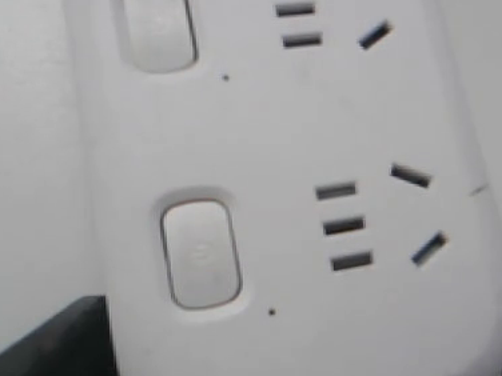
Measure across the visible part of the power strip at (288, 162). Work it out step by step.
Real span ≈ 6.0 cm
Edges: (103, 188), (474, 136)
Span in pixels = √((474 - 103)² + (188 - 136)²) = 375 px
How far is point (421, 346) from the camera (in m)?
0.098
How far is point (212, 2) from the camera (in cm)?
10.7
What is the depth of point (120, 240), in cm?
9.6
